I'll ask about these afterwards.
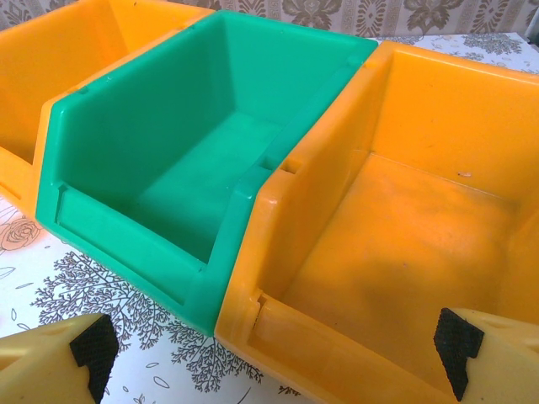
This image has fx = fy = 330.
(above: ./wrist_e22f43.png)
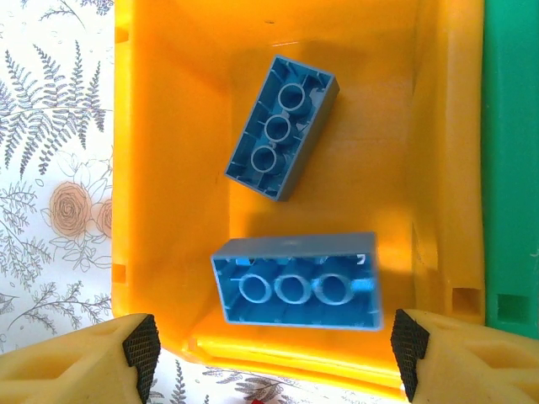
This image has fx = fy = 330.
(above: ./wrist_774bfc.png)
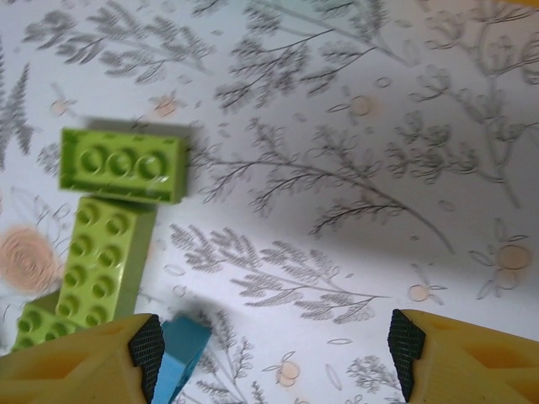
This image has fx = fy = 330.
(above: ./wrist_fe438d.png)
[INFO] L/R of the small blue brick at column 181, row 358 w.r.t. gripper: Left
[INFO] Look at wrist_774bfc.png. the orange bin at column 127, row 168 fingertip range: 7.7 cm
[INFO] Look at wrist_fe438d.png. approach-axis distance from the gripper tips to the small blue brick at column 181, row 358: 3.1 cm
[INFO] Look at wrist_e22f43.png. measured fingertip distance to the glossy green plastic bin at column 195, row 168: 16.7 cm
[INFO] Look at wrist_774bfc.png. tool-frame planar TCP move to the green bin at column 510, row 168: Right: 5.8 cm and up: 4.5 cm
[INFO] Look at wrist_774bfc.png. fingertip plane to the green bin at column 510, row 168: 0.6 cm
